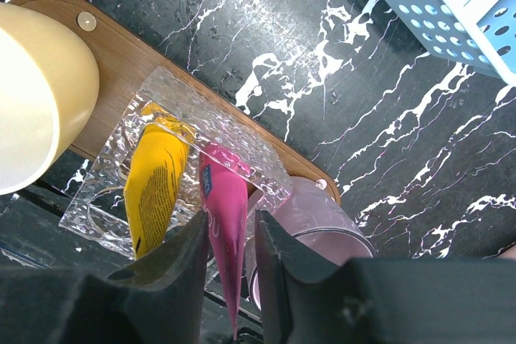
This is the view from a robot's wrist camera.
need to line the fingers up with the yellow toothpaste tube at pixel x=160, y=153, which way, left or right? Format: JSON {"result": "left"}
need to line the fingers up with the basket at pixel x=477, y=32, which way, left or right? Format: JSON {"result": "right"}
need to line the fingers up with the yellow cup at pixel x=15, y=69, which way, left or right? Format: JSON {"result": "left"}
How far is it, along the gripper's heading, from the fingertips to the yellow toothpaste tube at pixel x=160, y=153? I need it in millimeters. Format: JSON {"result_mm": 10}
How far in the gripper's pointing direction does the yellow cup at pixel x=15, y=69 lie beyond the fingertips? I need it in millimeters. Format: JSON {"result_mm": 34}
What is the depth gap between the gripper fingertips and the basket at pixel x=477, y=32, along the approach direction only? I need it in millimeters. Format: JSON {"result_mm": 90}
